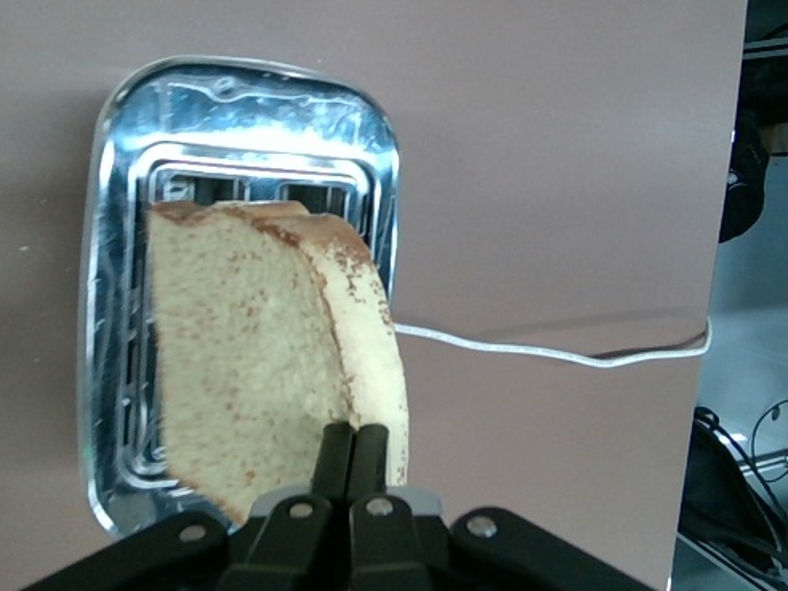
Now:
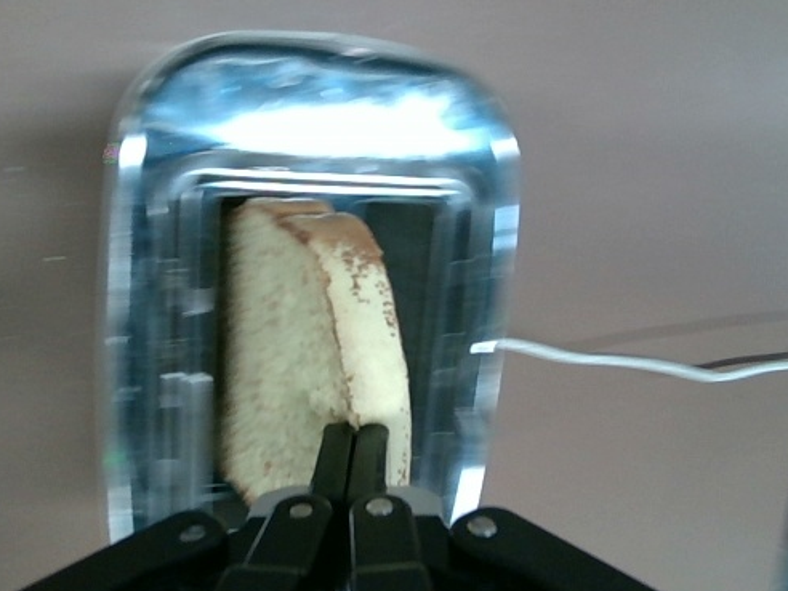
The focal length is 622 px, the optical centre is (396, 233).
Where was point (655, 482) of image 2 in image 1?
[559, 461]
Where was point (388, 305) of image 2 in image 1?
moved
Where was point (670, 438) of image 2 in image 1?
[570, 420]
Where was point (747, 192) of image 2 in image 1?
[628, 205]
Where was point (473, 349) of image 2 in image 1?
hidden
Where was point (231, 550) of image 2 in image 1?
on the gripper
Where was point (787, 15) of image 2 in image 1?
[653, 58]
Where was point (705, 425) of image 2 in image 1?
[601, 409]
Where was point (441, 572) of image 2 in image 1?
on the gripper
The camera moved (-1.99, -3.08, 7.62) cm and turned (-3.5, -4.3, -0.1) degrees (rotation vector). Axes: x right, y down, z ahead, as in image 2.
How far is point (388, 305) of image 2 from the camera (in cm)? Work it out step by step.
Same point in image 1: it moved, so can't triangulate
Depth ≈ 15.1 cm
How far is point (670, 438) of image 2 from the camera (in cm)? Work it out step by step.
Same point in image 1: (570, 420)
Lens distortion: small
Corrected for the turn = (570, 420) rotated by (3.5, 4.3, 0.1) degrees = (618, 384)
Disparity in y = 384 − 438 = -54 px
Pixels from centre = 384 − 233 = 151 px
Depth = (focal length × move down − pixels from centre × move ahead) ÷ disparity = (622 × (-3.08) − 151 × 7.62) ÷ (-54) = (-1915.76 − 1150.62) ÷ (-54) = -3066.38 ÷ (-54) = 56.8 cm
